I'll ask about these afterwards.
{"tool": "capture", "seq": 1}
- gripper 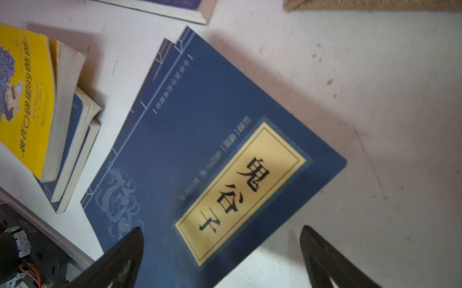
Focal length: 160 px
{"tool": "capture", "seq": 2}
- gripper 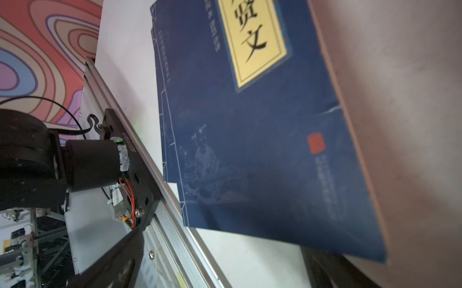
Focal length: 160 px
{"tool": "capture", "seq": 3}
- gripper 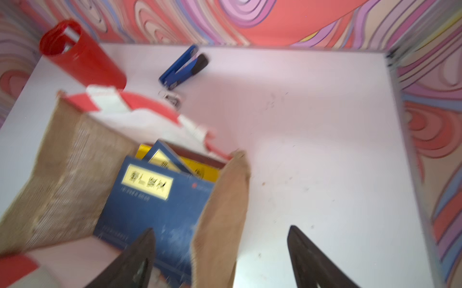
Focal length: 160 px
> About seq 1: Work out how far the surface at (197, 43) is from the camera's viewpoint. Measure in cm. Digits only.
11.8
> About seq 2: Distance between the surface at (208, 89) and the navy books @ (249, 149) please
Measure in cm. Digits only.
5.3
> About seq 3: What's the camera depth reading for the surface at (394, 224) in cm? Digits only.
33.5
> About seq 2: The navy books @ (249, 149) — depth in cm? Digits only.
9.4
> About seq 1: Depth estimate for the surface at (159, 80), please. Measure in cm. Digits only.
13.2
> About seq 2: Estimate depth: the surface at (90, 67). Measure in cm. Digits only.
37.4
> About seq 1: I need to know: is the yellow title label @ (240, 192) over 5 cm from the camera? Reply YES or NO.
YES.
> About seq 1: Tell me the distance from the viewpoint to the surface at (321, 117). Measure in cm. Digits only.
11.1
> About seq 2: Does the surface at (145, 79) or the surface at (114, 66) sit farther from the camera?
surface at (114, 66)
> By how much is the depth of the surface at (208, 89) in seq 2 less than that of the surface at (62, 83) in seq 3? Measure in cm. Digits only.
41.3
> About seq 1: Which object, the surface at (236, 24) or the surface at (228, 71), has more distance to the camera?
surface at (236, 24)
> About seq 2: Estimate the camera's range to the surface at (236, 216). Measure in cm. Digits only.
10.0
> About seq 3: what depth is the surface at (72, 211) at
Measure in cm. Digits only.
23.8
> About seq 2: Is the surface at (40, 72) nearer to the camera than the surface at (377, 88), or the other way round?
surface at (377, 88)
